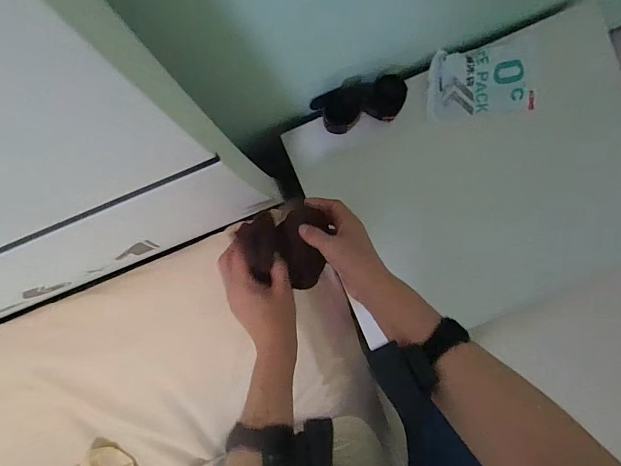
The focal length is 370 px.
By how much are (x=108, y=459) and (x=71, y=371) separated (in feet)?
0.501

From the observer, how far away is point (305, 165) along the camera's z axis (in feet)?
1.845

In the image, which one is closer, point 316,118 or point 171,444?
point 316,118

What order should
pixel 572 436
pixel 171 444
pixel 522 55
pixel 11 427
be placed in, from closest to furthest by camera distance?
pixel 572 436
pixel 522 55
pixel 171 444
pixel 11 427

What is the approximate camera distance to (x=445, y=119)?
0.554 m

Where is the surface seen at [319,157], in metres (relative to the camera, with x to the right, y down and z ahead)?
(0.015, -0.117, 0.565)

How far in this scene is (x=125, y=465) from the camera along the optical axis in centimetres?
59.6

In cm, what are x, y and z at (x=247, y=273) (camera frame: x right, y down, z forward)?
(-6.9, 4.4, 40.3)

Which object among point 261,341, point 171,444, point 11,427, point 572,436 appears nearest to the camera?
point 572,436

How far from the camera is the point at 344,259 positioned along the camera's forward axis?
375 mm

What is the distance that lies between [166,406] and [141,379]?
0.203ft

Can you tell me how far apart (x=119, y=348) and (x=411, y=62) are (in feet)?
2.107

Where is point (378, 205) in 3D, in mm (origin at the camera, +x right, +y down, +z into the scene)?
(116, -47, 621)

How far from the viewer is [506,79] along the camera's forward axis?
1.705ft

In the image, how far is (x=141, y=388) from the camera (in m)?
0.617

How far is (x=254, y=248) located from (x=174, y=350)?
328mm

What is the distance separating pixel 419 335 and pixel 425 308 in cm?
2.5

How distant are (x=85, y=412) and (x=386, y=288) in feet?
1.862

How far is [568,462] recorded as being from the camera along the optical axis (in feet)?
0.845

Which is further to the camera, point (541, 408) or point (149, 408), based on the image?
point (149, 408)

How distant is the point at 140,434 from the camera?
24.11 inches

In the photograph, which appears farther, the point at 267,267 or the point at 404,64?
the point at 404,64

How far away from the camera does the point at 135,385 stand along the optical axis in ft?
2.024
